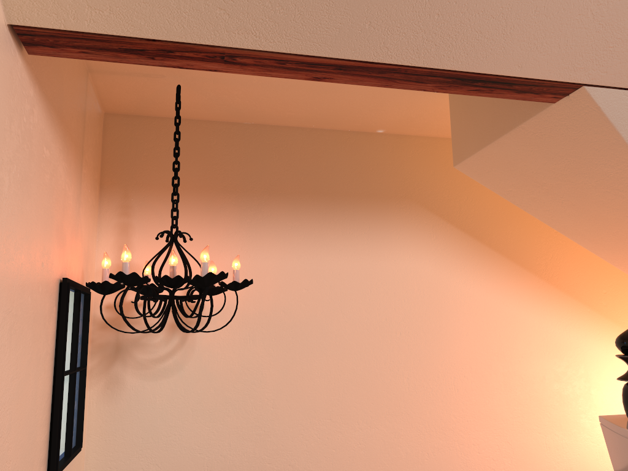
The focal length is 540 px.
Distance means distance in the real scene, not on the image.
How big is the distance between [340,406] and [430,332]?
59 centimetres

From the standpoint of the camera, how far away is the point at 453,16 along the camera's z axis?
1367mm

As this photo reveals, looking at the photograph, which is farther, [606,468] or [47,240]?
[606,468]

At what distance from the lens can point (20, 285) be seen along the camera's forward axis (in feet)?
4.52

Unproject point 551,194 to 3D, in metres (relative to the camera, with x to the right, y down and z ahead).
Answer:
(0.94, -0.25, 2.15)

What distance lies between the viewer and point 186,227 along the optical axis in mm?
2575

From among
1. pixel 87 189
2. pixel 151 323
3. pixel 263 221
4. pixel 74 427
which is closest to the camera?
pixel 74 427

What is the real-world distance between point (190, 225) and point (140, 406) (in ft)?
2.79

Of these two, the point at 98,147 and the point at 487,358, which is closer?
the point at 98,147

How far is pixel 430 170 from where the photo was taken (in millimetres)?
2926

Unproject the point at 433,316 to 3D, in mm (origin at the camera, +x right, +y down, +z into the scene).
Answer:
(614, 302, 2782)

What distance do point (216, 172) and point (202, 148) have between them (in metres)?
0.14

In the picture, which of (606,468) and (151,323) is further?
(606,468)

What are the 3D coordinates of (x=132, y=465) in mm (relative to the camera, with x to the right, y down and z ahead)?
(-796, 911, 2380)

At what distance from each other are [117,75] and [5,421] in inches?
58.3

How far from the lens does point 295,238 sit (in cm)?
268

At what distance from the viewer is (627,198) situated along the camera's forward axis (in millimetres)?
1935

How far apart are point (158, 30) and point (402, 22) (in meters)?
0.60

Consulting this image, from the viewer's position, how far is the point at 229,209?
2638 mm

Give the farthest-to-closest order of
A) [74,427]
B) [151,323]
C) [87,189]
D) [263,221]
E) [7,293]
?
[263,221] > [151,323] > [87,189] > [74,427] > [7,293]

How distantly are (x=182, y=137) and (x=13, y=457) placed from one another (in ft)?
5.56

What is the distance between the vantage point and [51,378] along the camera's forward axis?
1.74 m

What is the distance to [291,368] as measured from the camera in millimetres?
2583
